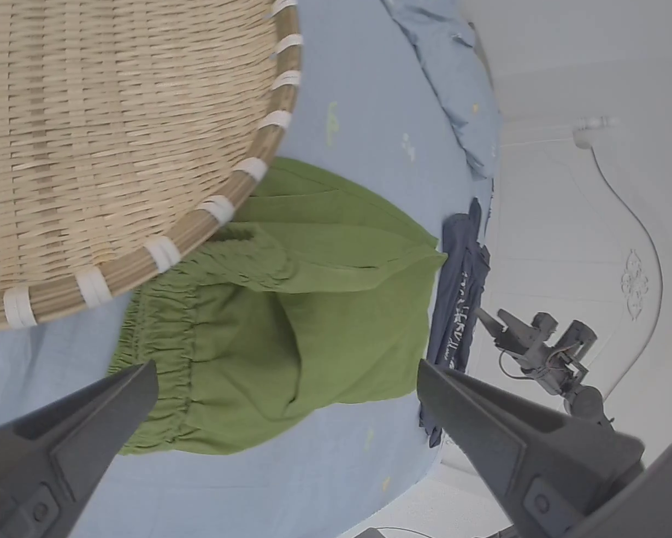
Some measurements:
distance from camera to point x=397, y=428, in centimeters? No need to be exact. Roughly 53cm
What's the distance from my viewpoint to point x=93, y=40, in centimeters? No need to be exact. Roughly 9cm
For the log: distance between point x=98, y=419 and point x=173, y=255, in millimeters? Roughly 60mm
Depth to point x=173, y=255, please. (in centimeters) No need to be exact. Roughly 9cm
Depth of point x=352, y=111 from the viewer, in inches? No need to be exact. Roughly 12in
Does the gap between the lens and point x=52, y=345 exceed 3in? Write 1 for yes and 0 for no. 1
